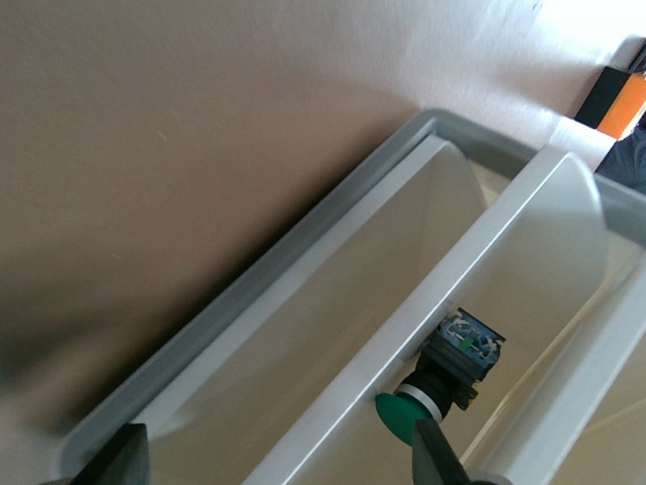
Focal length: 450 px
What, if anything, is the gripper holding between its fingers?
The gripper does not appear to be holding anything between its fingers.
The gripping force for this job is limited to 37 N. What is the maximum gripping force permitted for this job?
37 N
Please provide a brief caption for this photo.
Push button in a divided bin
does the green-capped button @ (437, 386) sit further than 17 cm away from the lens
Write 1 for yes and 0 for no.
1
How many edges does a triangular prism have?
Nine edges
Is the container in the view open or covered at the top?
The container is open at the top.
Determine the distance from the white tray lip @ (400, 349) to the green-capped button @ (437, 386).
6.7 cm or so.
